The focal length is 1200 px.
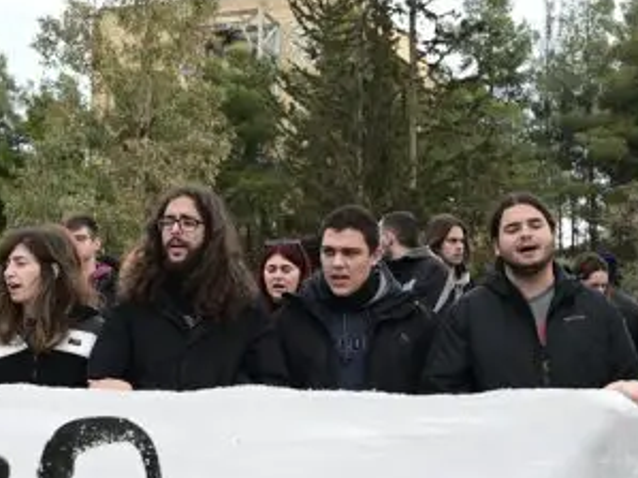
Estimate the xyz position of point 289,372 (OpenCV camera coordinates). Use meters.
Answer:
(-0.10, 0.45, 4.06)

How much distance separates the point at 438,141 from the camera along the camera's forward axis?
2504 centimetres

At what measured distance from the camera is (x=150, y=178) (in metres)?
28.9

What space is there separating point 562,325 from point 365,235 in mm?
735

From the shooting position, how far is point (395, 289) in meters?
4.28

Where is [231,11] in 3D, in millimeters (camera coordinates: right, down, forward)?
(-3504, -9024, 47976)

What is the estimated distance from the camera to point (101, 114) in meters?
30.4

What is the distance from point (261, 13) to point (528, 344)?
41909mm

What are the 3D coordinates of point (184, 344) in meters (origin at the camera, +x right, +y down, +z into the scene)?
(-0.44, 0.35, 3.92)

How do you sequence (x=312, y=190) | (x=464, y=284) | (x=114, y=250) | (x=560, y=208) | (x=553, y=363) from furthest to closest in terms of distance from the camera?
(x=560, y=208) → (x=114, y=250) → (x=312, y=190) → (x=464, y=284) → (x=553, y=363)

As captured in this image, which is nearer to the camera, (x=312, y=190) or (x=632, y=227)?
(x=312, y=190)

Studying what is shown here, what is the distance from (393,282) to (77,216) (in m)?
2.71

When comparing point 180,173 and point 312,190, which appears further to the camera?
point 180,173

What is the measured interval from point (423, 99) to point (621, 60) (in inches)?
645

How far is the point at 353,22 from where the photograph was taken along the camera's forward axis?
2436cm

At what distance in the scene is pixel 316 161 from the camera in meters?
22.6

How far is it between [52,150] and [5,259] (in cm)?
2595

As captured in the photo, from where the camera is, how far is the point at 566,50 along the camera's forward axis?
4279cm

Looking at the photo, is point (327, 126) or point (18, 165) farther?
point (18, 165)

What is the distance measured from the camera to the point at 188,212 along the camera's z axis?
13.4 ft

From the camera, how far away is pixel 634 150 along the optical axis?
36.6 metres

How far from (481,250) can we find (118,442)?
65.4ft

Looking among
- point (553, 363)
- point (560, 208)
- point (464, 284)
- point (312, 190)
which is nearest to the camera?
point (553, 363)
